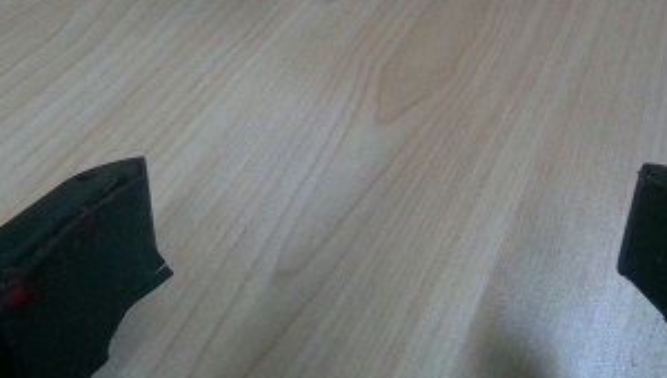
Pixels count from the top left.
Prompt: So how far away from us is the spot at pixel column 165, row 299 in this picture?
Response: 123 millimeters or so.

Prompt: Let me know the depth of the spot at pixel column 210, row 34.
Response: Somewhere near 179 millimeters.

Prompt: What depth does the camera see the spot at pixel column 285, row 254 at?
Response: Around 129 millimeters.

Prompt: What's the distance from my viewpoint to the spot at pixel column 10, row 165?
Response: Looks like 147 millimeters.

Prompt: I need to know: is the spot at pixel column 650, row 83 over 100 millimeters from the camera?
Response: Yes

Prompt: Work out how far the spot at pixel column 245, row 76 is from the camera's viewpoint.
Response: Roughly 165 millimeters from the viewpoint.

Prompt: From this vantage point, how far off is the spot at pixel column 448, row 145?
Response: 147 millimeters, roughly.

